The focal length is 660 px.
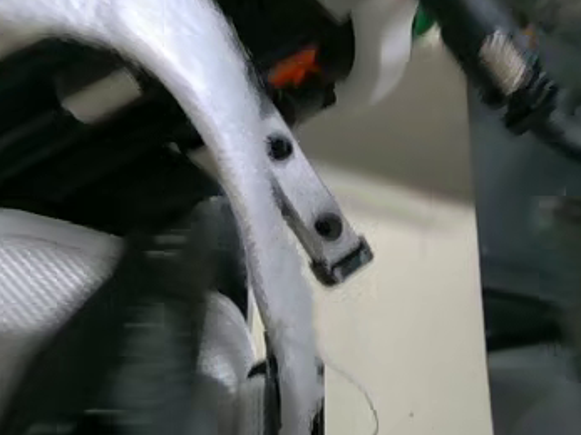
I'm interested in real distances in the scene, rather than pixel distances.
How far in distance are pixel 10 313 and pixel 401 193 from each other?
5.94 inches

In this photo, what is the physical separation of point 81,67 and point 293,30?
0.041 meters

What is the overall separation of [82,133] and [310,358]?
0.213 feet

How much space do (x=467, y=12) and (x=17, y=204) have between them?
0.092 meters

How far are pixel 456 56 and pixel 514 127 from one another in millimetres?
14

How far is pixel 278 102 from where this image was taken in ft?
0.463

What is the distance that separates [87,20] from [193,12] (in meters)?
0.013

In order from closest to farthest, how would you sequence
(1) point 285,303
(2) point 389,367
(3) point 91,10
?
(3) point 91,10
(1) point 285,303
(2) point 389,367

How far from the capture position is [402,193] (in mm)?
228

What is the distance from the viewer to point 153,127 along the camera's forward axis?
13.2 cm

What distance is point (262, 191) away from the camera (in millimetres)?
78

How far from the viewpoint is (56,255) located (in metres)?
0.106

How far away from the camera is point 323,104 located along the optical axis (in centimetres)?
15.1

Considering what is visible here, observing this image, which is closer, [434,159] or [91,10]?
[91,10]

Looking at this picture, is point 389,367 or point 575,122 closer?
point 575,122

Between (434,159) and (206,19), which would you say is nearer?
(206,19)

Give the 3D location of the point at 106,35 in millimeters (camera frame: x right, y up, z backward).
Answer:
(-18, 18, -64)

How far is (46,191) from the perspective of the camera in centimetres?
13.2

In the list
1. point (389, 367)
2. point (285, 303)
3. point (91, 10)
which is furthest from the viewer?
point (389, 367)

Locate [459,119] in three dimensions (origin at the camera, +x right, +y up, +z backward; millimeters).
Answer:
(66, 38, -251)

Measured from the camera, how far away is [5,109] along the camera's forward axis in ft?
0.415

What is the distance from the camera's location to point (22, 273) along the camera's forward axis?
0.103m

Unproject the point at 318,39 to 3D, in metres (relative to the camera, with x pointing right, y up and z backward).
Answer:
(0.006, 0.036, -0.130)
